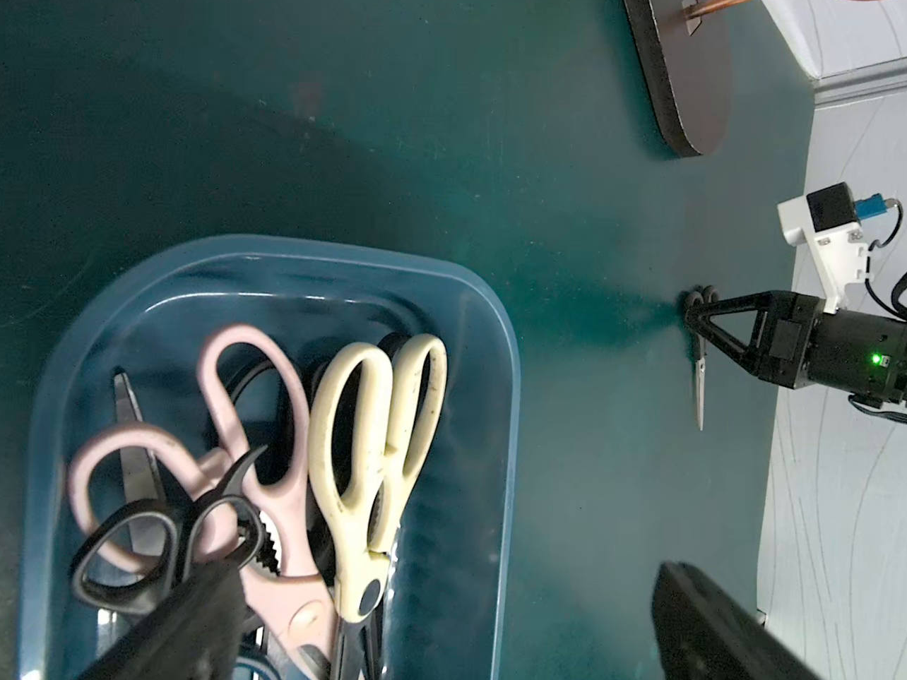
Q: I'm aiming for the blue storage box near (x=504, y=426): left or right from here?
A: right
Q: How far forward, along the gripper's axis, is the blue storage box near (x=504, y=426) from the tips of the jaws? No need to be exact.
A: 0.10 m
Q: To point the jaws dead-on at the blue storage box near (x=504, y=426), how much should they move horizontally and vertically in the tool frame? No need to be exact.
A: right: 0.02 m / down: 0.04 m
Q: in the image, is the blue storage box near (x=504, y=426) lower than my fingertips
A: no
